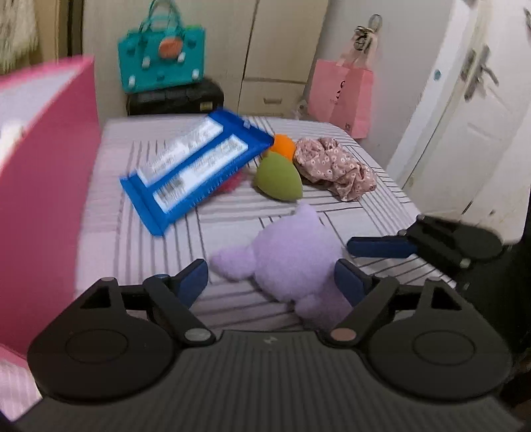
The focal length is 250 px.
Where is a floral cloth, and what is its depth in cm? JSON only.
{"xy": [319, 159], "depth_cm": 25.7}
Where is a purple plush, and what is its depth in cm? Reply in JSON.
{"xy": [292, 257], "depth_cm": 15.7}
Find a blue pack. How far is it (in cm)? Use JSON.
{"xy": [170, 185], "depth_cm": 20.0}
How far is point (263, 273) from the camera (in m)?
0.16
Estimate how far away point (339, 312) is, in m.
0.14
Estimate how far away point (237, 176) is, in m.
0.24
